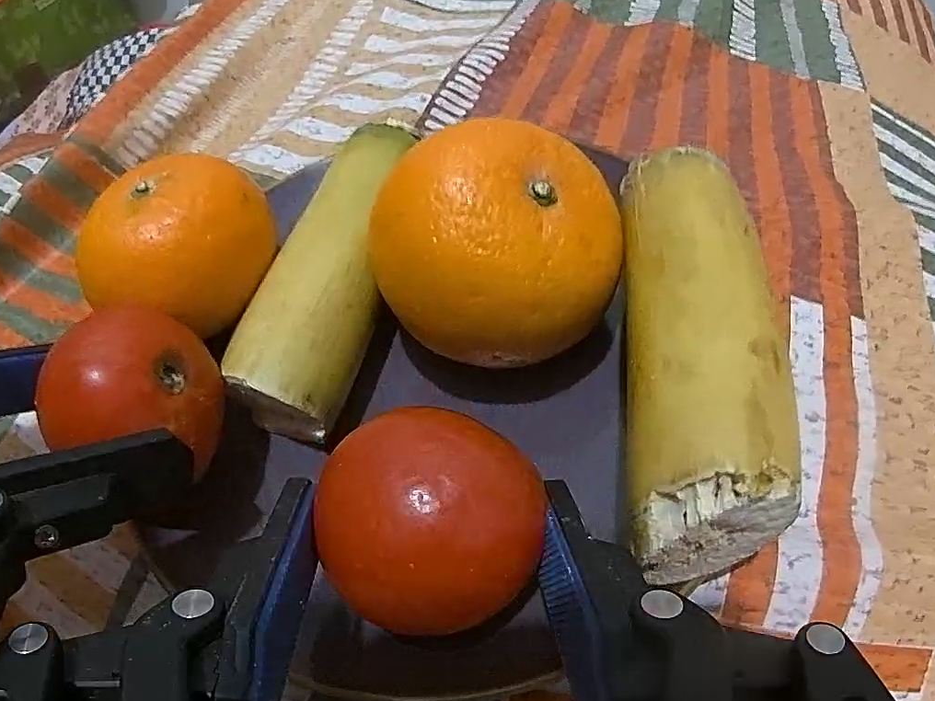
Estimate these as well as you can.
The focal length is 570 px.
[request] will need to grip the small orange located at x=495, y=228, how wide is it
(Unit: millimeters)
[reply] 63 millimeters
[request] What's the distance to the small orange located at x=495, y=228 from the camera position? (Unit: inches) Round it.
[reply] 5 inches
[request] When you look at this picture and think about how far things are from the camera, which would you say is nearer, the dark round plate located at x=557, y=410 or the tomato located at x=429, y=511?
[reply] the tomato
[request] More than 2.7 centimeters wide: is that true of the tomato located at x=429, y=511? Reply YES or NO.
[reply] YES
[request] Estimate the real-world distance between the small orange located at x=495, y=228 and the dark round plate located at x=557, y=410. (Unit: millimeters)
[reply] 54 millimeters
